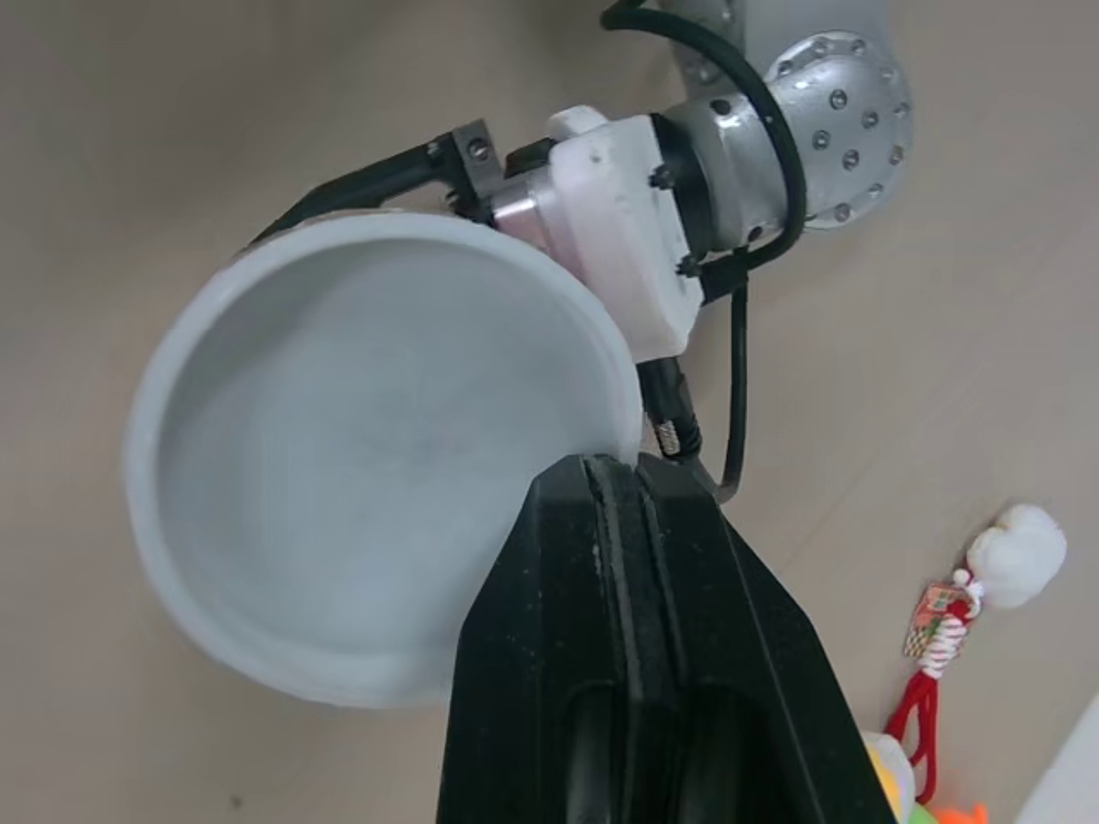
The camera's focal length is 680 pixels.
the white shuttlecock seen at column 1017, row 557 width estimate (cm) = 6.3
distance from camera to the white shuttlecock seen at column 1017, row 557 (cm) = 42.0
